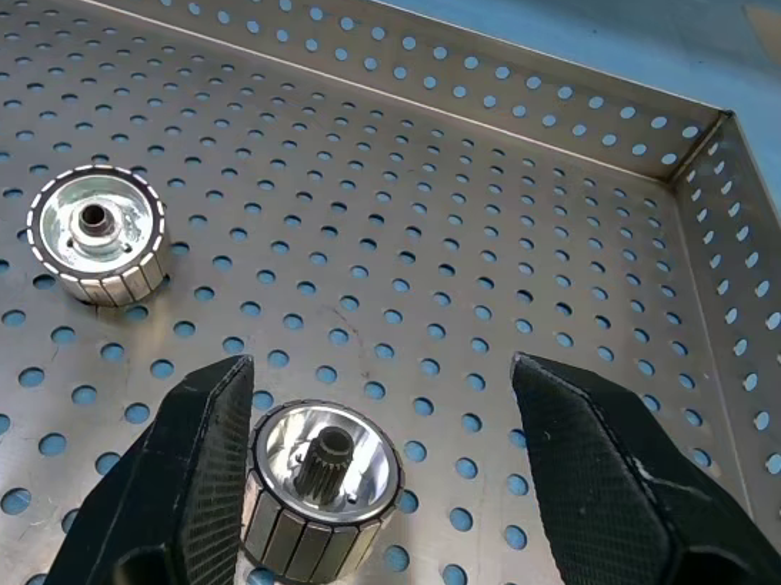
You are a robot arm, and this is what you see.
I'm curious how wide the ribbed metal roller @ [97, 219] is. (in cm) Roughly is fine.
4 cm
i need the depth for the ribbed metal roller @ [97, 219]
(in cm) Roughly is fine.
16 cm
